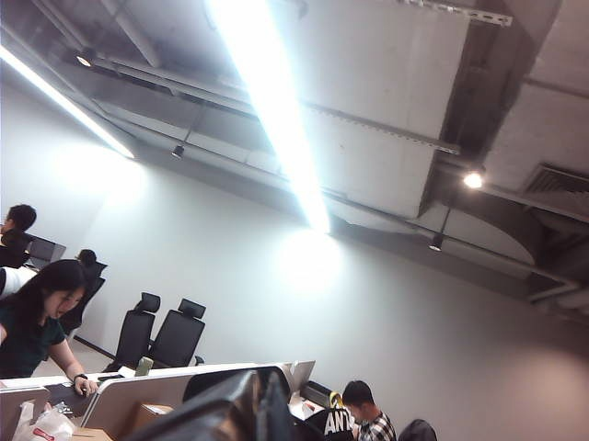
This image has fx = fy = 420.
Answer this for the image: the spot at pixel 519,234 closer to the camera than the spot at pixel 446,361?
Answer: yes
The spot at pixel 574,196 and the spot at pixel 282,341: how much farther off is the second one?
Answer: With the spot at pixel 574,196 set to zero depth, the spot at pixel 282,341 sits at 5.1 ft.
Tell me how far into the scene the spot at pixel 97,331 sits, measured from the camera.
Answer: From the lens, the spot at pixel 97,331 is about 17.1 ft away.
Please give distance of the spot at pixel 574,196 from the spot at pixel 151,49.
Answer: The actual distance between the spot at pixel 574,196 and the spot at pixel 151,49 is close to 14.2 ft.
